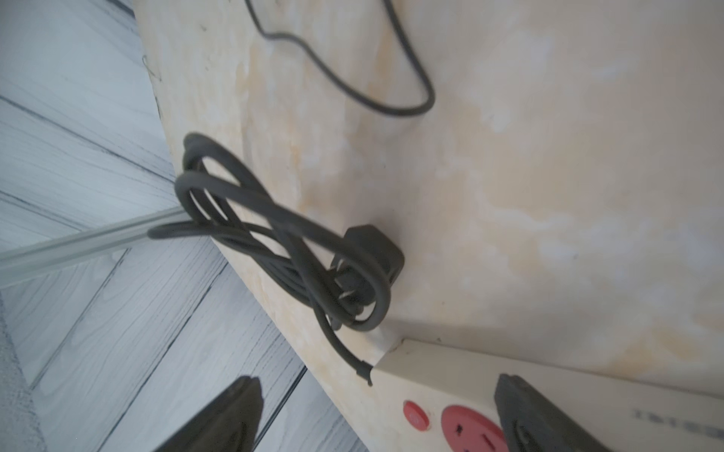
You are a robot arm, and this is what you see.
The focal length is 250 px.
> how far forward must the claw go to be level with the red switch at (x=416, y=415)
0.014 meters
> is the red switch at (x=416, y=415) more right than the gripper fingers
yes
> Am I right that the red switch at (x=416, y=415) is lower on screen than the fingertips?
yes
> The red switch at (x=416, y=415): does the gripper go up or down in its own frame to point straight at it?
down
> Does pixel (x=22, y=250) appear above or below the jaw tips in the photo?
above
